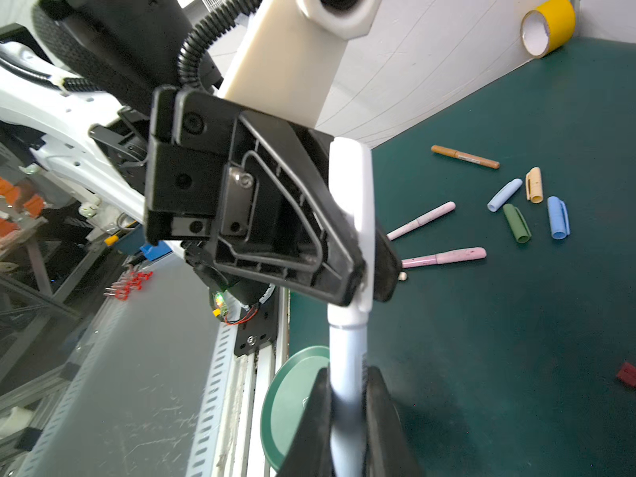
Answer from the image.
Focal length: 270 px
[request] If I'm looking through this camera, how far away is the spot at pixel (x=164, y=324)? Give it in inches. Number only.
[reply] 23.2
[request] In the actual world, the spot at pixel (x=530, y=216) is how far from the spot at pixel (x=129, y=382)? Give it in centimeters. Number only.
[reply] 68.7
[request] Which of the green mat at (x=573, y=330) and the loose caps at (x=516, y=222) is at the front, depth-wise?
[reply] green mat
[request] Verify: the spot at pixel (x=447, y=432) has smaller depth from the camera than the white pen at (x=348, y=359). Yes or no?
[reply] No
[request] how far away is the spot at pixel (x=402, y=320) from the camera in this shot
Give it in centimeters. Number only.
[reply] 31.8
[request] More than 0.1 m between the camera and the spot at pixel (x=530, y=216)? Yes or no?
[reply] Yes
